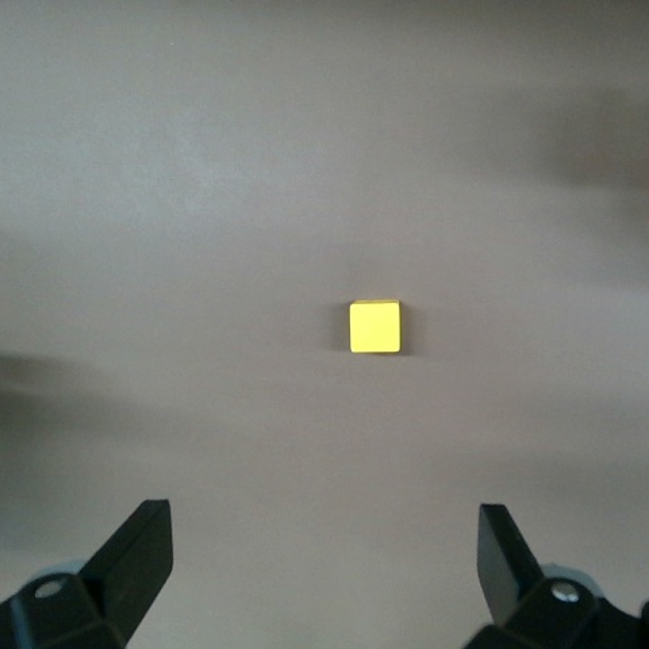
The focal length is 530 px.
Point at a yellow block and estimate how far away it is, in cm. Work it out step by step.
Pixel: (375, 318)
Opposite edges: (374, 300), (374, 352)
Span in pixels = 352 - 300 = 52 px
Real span ≈ 5.2 cm
Distance from the camera = focal length · real span / span in pixels = 530 · 5.2 / 52 = 53.0 cm
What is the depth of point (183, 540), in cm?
63.8
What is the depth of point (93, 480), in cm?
63.6
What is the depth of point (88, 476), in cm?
63.6
